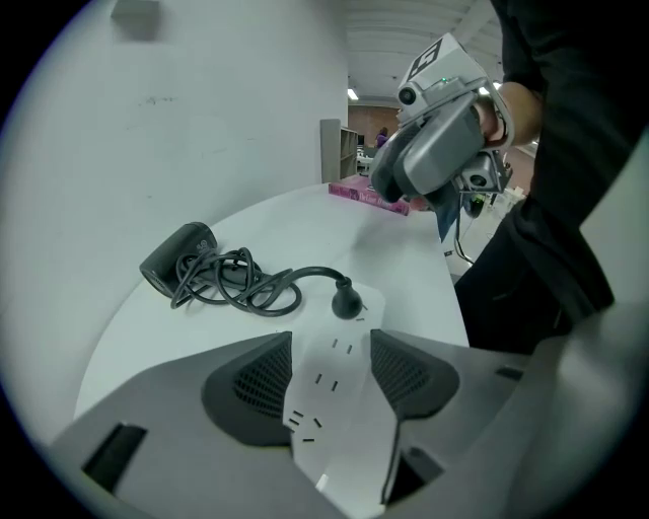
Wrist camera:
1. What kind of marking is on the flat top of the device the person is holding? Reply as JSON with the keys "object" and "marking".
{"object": "handheld device", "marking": "black and white square marker"}
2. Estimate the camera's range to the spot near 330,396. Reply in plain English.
The range from the camera to the spot near 330,396 is 3.6 inches.
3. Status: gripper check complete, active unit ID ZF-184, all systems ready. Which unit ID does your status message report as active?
The active unit ID is ZF-184.
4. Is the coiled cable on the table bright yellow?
No, the coiled cable on the table is dark, close to black.
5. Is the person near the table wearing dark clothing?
Yes, the person near the table is wearing dark clothing.
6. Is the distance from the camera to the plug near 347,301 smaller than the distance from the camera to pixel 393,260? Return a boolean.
true
